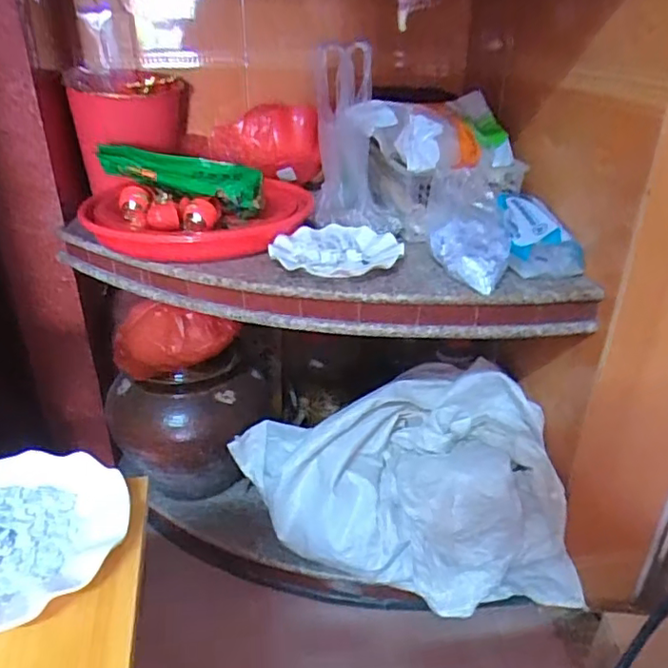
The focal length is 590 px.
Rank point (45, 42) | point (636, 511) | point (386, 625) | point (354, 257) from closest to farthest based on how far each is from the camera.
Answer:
point (354, 257)
point (636, 511)
point (386, 625)
point (45, 42)

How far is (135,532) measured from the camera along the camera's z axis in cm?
49.1

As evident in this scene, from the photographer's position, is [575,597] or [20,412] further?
[20,412]

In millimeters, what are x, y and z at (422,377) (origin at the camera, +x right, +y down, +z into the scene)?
(156, 77, 1038)

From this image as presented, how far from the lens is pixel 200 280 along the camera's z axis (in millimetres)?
818

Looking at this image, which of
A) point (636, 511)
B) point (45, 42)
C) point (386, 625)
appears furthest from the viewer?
point (45, 42)

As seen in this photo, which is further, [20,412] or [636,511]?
[20,412]

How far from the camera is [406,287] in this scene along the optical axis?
747 mm

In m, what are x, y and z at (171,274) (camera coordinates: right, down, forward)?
(-0.233, -0.086, 0.842)

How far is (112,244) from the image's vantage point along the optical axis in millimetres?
844

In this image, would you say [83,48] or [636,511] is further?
[83,48]

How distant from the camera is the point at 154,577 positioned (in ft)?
3.463

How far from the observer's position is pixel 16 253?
39.91 inches

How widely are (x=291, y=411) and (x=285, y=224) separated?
0.596 m

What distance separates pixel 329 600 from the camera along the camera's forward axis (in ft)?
3.353

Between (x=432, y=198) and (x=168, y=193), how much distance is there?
1.377 ft

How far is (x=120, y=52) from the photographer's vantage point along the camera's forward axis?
3.632ft

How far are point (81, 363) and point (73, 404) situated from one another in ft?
0.363

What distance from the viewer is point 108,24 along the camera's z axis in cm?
106.3

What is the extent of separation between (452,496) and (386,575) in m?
0.179

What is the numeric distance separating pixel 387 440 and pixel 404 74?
87.1 cm

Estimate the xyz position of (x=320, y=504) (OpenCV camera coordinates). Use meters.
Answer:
(-0.022, 0.276, 0.946)

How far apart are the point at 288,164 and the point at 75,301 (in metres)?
0.470
